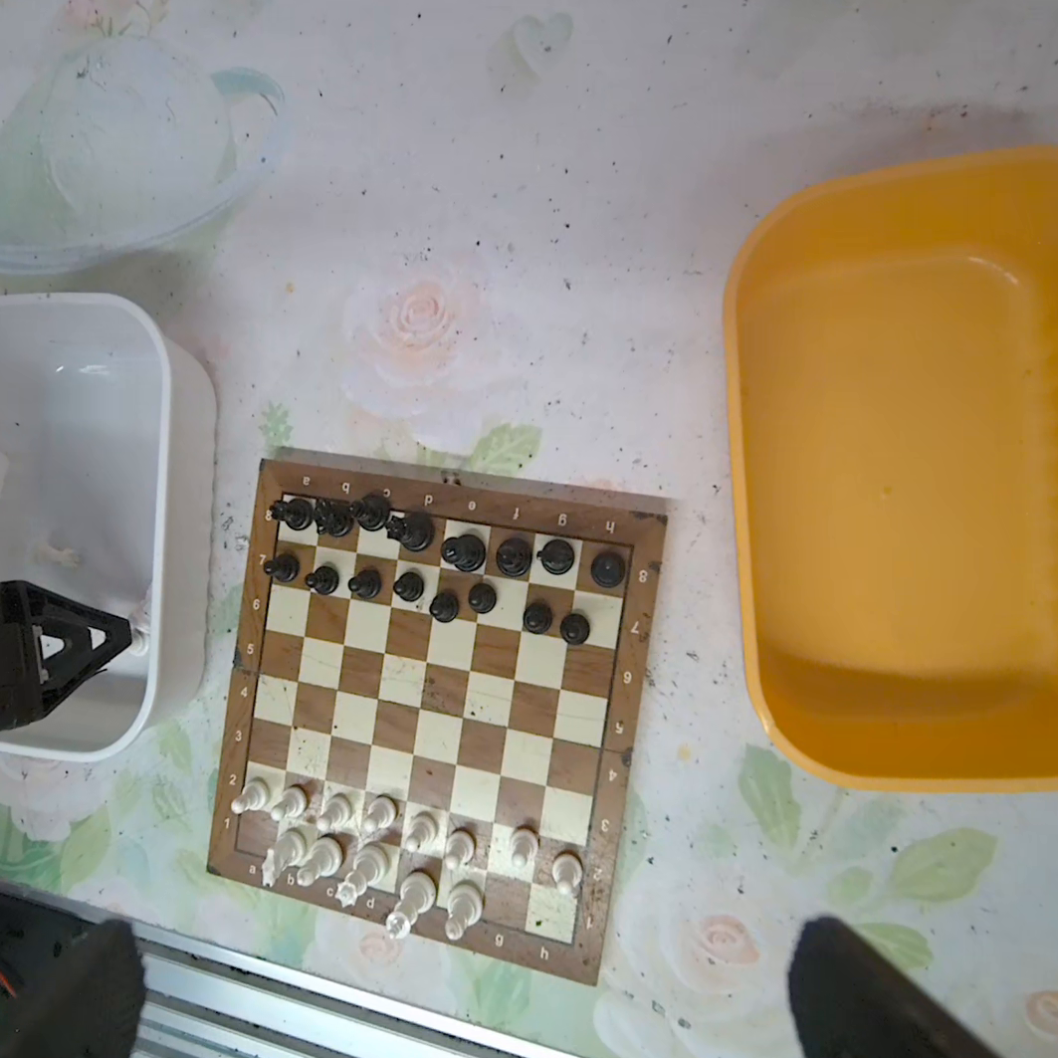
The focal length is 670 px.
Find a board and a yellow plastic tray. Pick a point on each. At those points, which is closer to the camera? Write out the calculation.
Board: pixel (476, 720), depth ≈ 37.3 cm
Yellow plastic tray: pixel (947, 301), depth ≈ 33.1 cm
Depths: 33.1 < 37.3
Closer to the camera: yellow plastic tray
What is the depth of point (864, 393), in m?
0.340
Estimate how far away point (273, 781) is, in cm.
40.2
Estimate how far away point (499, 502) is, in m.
0.371
